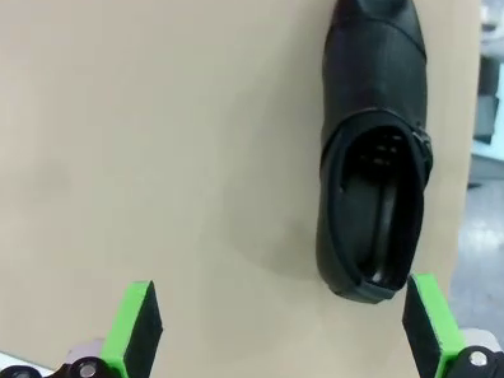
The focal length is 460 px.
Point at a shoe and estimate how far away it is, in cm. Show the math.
Location: (377, 166)
Edges: (322, 130), (428, 134)
Apparent size = sqrt((428 - 322)^2 + (134 - 130)^2) = 106 px
Actual size: about 7.4 cm
Distance from the camera = focal length * actual size / apparent size = 460 * 7.4 / 106 = 32.1 cm
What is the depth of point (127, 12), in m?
0.391
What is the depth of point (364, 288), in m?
0.282
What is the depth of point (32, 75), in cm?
38.6
